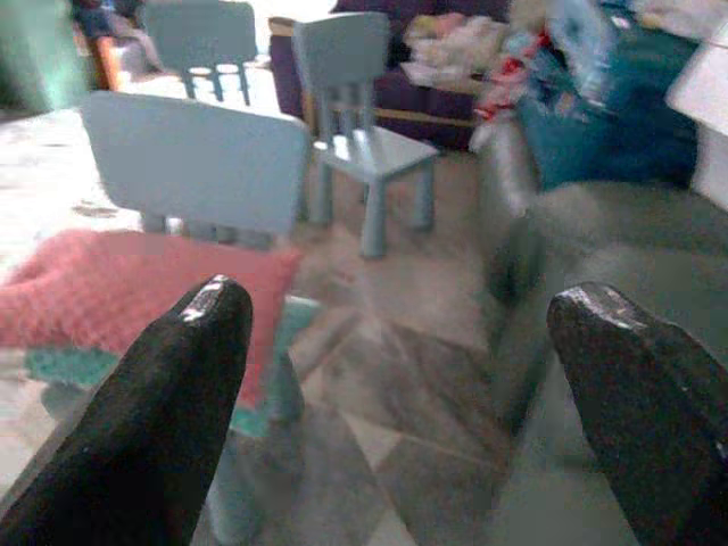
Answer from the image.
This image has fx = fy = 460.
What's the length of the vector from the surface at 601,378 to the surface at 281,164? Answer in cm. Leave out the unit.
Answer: 63.1
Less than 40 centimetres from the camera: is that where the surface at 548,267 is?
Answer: no
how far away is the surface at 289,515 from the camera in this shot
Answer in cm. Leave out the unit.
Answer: 83.9
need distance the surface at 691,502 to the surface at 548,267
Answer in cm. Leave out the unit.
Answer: 72.7
